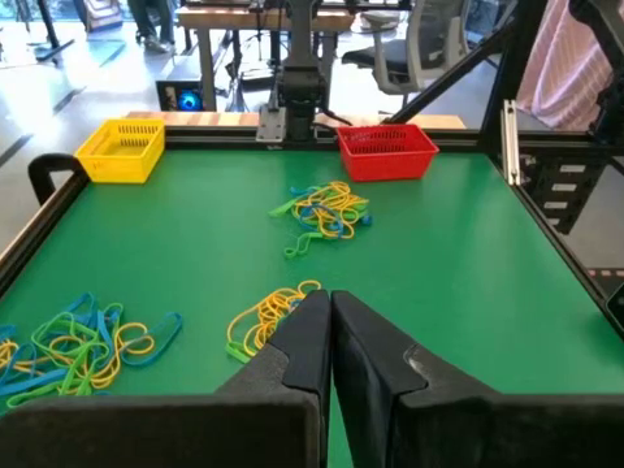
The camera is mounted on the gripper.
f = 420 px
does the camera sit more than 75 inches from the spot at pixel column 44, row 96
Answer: yes
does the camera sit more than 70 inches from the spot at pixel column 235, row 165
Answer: no
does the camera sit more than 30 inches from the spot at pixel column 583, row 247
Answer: yes
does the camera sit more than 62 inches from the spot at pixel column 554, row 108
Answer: yes
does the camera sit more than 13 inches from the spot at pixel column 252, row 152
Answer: yes
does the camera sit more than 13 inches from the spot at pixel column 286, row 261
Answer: yes
